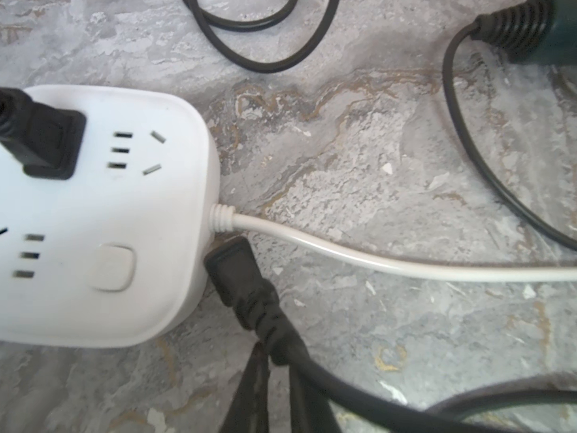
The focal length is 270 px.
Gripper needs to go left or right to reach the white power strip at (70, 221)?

left

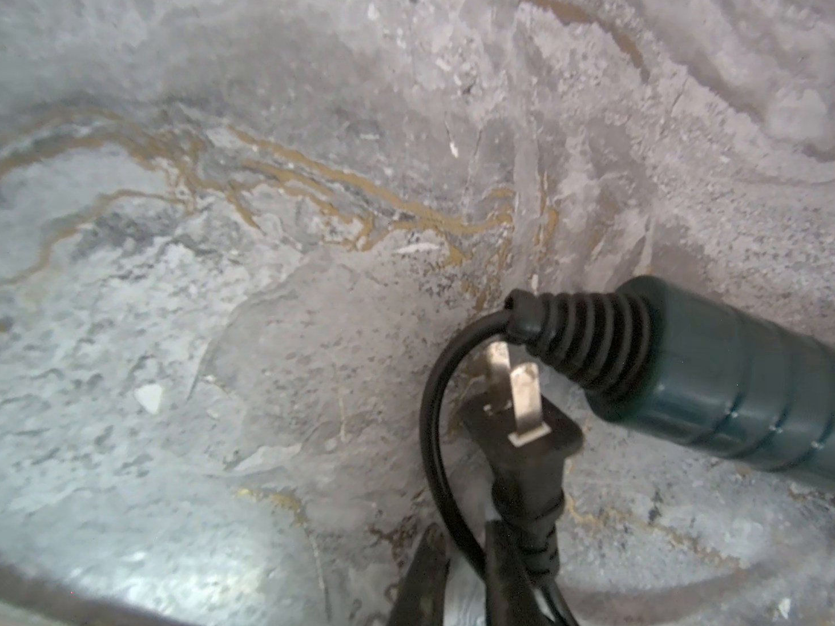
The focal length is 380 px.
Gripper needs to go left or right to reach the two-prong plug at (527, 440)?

right

